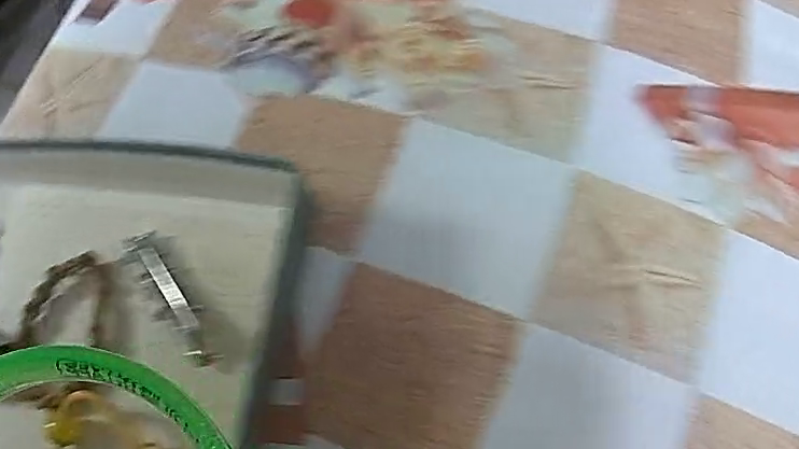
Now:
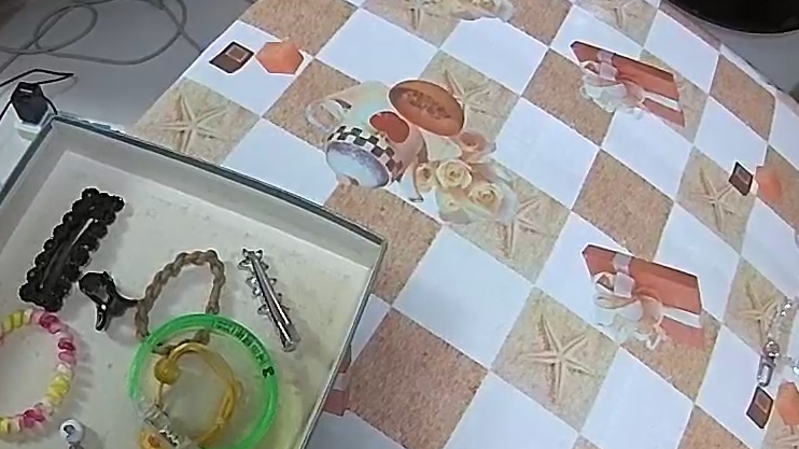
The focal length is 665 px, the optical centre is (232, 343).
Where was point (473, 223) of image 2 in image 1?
[457, 101]
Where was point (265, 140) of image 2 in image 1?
[149, 86]
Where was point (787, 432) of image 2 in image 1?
out of view
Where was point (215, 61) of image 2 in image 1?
[84, 15]
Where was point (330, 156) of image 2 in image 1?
[233, 76]
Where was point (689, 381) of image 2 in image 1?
out of view
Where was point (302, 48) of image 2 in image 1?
out of view
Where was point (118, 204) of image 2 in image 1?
out of view
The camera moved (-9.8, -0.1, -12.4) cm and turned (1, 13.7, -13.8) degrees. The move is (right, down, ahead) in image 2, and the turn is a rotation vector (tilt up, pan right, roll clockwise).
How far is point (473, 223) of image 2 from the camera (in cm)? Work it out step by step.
In image 1: (457, 101)
Lens distortion: too large to triangulate
Estimated depth ≈ 38.2 cm
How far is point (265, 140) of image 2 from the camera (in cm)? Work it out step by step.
In image 1: (149, 86)
Lens distortion: too large to triangulate
Estimated depth ≈ 40.3 cm
